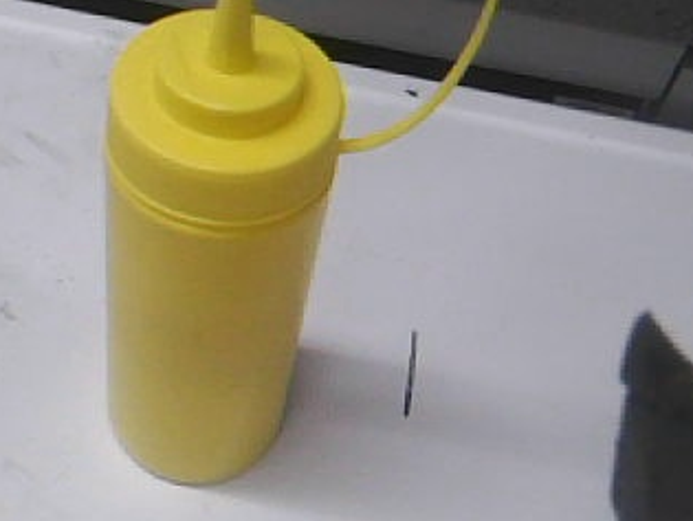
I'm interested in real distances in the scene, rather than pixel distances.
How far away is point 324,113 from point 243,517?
166mm

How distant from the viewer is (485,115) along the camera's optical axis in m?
0.511

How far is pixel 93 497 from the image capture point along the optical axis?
37.0 centimetres

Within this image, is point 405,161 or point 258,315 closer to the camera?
point 258,315

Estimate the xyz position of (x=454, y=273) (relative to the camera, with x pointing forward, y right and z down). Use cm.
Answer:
(45.3, 4.4, 0.5)

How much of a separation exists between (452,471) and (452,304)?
72 millimetres

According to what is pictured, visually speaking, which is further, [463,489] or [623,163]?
[623,163]

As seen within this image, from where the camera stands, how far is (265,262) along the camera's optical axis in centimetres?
28.4

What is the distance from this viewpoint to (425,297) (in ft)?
1.452

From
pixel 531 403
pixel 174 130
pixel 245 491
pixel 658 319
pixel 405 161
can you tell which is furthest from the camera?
pixel 405 161

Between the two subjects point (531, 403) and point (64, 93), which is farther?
point (64, 93)

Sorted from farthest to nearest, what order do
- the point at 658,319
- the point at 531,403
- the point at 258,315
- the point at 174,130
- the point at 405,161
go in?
the point at 405,161
the point at 658,319
the point at 531,403
the point at 258,315
the point at 174,130

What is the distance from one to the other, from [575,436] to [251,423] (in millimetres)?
128

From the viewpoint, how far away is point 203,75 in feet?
0.836

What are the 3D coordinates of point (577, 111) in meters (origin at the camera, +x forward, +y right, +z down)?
(0.521, 0.109, -0.071)

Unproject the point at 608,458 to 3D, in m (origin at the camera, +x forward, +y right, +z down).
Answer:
(0.413, 0.094, 0.071)

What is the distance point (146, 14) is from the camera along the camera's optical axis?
519 millimetres

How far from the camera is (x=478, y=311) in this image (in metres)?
0.443

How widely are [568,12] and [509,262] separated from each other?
112 mm

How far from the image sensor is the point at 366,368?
16.44 inches

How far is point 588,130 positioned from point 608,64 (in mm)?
32

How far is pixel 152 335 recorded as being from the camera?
1.019ft

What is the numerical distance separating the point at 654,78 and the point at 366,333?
0.198 metres
